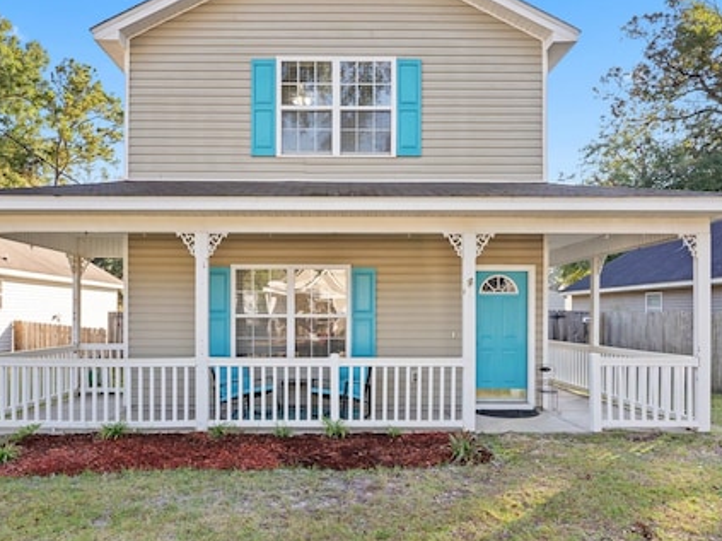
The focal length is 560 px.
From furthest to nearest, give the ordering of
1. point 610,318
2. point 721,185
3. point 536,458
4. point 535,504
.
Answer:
point 721,185 > point 610,318 > point 536,458 > point 535,504

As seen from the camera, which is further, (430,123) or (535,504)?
(430,123)

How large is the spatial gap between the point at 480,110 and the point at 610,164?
2111cm

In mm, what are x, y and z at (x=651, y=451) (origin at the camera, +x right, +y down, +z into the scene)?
(3310, 2067, 6601)

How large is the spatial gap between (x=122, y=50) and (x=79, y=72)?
68.0 ft

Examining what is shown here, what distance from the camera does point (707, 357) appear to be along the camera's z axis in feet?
24.2

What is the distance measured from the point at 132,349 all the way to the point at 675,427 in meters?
7.58

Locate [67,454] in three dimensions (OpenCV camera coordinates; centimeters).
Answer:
(-320, 201, 603)

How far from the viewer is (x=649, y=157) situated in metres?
24.7

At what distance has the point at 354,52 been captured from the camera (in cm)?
857

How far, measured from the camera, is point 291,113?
8535 mm

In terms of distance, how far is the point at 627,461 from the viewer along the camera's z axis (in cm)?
616

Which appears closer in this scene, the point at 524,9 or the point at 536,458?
the point at 536,458

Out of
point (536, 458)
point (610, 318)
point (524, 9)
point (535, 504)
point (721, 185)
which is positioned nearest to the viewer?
point (535, 504)

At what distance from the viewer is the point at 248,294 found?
8.43 metres

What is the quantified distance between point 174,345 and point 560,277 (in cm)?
3992

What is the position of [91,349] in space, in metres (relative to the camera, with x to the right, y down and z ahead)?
(-4.98, 1.44, 10.22)

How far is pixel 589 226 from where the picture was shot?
7.33 m

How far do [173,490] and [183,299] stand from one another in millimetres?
3681

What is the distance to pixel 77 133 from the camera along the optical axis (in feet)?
87.4

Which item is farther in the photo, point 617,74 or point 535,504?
point 617,74

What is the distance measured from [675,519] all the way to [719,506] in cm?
63

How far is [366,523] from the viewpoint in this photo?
4.51 meters
